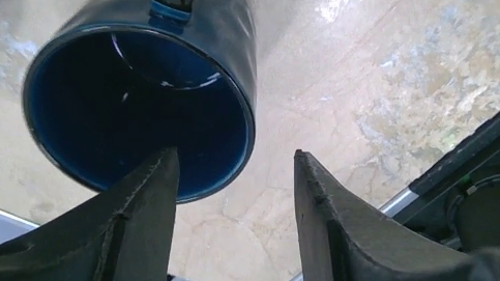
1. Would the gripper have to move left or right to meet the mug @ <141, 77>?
left
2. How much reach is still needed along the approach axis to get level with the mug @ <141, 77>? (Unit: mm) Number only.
91
